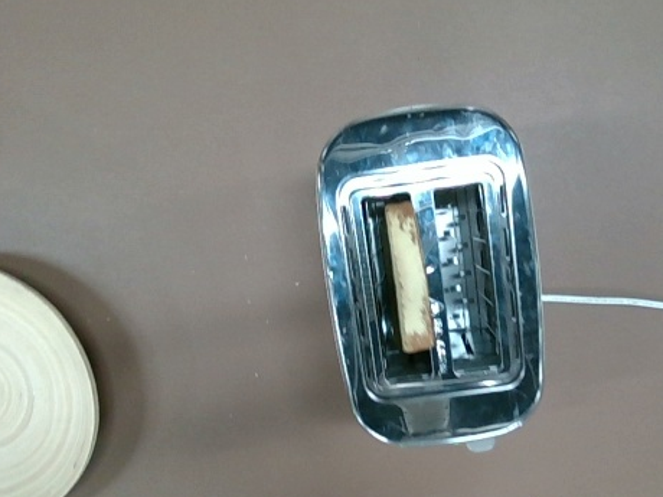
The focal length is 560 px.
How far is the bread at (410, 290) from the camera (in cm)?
41.9
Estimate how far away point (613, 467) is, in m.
0.616
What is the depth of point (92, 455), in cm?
62.7
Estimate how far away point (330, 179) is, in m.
0.394
